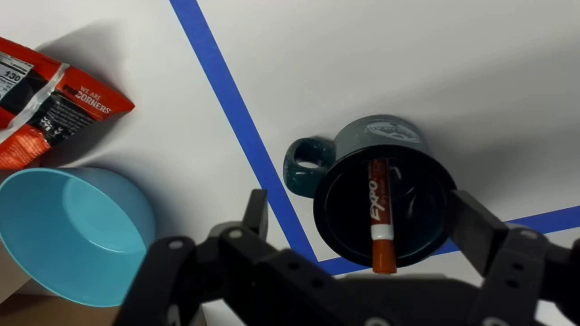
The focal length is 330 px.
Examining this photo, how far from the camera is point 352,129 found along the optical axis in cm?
28.9

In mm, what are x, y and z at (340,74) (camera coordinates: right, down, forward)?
(44, -80, 294)

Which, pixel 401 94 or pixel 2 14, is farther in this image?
pixel 2 14

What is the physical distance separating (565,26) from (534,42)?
0.021 m

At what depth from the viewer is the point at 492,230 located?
124 mm

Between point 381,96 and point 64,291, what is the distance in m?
0.415

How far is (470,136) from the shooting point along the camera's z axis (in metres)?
0.300

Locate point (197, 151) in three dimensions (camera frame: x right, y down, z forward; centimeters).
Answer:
(-10.0, -1.3, 35.3)

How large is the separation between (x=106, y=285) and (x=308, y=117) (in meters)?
0.315

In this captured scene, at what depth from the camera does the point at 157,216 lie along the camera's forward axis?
39.9cm

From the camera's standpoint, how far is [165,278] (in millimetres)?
92

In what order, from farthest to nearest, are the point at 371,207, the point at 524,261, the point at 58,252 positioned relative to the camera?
the point at 58,252 > the point at 371,207 > the point at 524,261

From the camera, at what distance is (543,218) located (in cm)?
32.1

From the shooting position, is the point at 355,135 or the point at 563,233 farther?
the point at 563,233

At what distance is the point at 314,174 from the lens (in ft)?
0.840

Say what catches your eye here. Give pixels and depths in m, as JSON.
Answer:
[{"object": "light-blue bowl", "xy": [90, 226], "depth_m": 0.422}, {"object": "marker", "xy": [382, 204], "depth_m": 0.261}, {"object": "red snack bag", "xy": [49, 99], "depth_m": 0.293}]

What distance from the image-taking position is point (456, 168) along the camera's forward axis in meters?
0.314

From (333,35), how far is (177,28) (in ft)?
0.461
